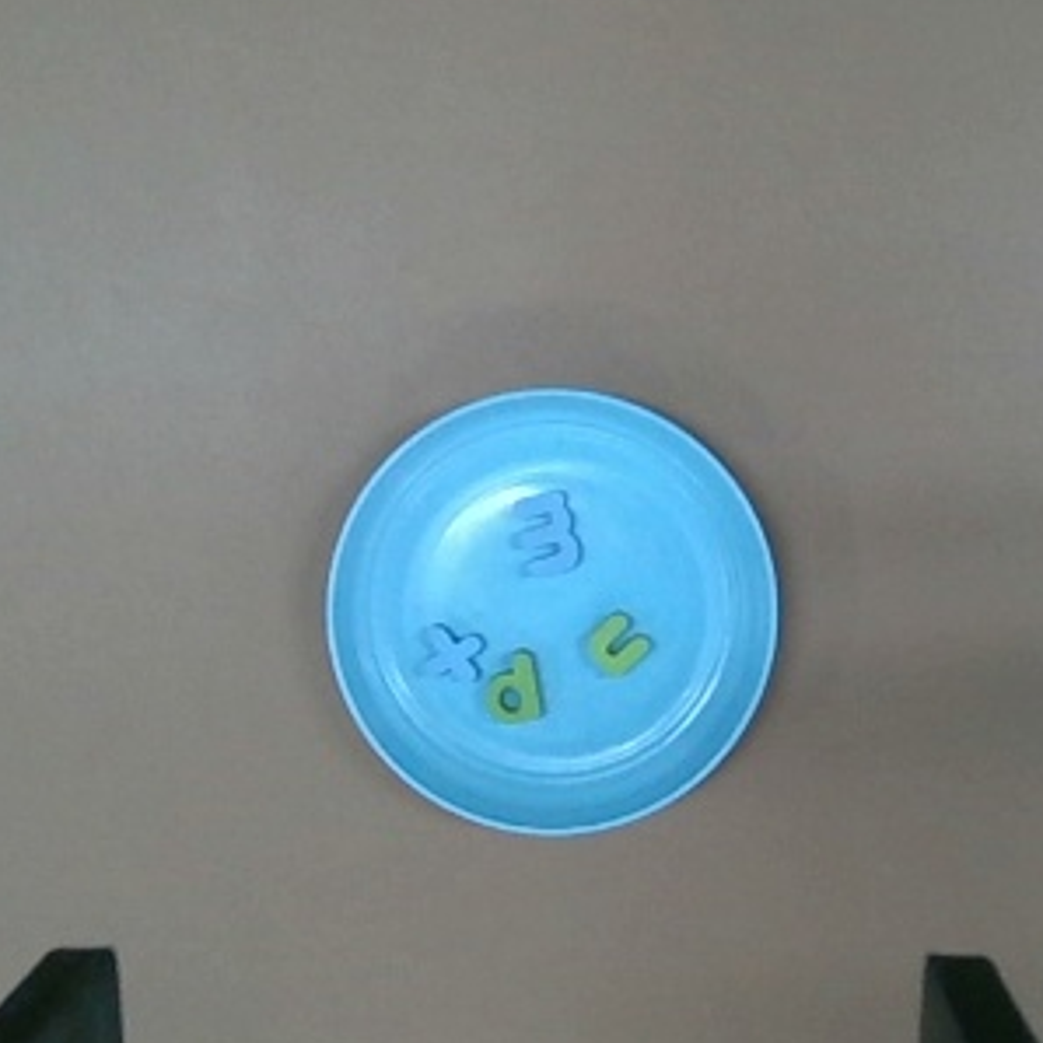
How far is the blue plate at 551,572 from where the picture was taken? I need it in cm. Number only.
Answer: 62.0
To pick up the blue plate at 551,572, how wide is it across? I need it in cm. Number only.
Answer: 20.0
